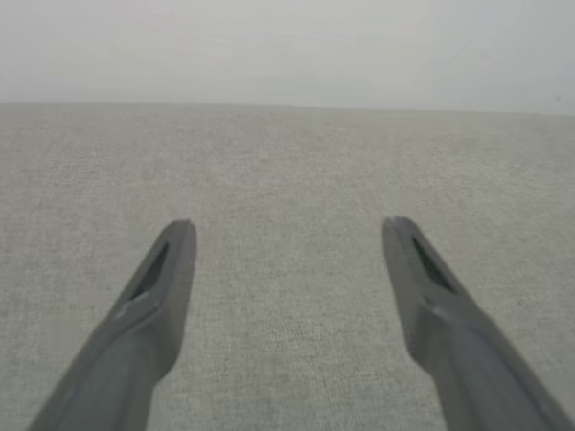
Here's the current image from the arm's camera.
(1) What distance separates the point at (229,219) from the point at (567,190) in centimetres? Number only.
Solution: 25.4
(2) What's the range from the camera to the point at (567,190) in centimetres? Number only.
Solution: 34.4
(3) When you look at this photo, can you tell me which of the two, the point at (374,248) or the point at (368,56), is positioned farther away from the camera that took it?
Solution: point at (368,56)
